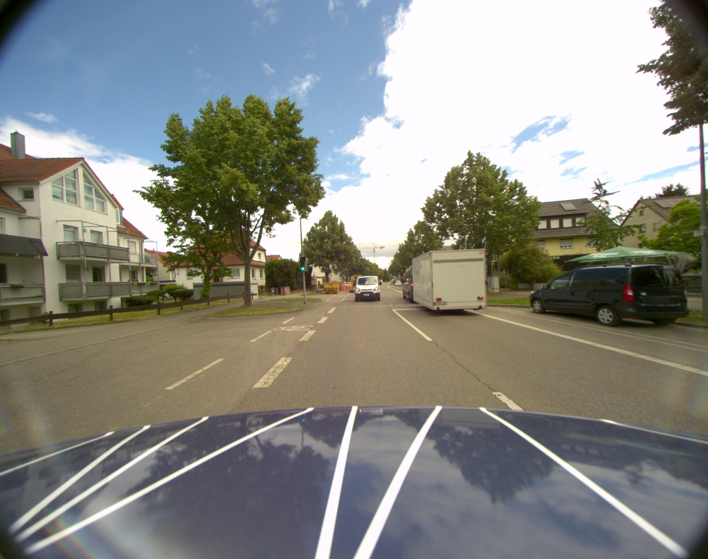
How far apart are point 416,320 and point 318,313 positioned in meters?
5.43

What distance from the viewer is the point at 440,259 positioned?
377 inches

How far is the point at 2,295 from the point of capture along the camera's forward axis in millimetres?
13598

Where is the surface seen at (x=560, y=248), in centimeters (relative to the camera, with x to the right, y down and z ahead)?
(2698, -446, 3262)

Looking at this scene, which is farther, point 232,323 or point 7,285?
point 7,285

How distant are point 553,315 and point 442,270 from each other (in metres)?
5.24

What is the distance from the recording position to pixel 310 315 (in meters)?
12.7

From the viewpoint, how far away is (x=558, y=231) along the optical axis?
32.8 meters

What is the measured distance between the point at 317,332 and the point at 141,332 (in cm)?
674

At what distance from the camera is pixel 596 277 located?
7.69 metres

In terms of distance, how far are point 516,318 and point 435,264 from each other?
3.97m

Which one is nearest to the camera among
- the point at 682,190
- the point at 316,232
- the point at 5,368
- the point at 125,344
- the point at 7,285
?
the point at 5,368

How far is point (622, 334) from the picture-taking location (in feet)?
22.7

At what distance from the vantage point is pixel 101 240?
1943 centimetres

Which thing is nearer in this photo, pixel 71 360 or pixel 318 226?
pixel 71 360

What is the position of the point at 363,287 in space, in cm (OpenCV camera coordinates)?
(66, 40, 1999)

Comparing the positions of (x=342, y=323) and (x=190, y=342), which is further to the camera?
(x=342, y=323)

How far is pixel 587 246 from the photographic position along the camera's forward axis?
32.2 m

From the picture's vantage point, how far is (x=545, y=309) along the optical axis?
31.9ft

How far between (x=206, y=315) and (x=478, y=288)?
13.3m

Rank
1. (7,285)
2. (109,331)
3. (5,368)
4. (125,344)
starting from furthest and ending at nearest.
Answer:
(7,285) > (109,331) > (125,344) > (5,368)

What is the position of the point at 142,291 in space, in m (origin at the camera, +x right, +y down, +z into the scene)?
(-19.64, 0.81, 22.90)

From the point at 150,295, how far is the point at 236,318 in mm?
16907
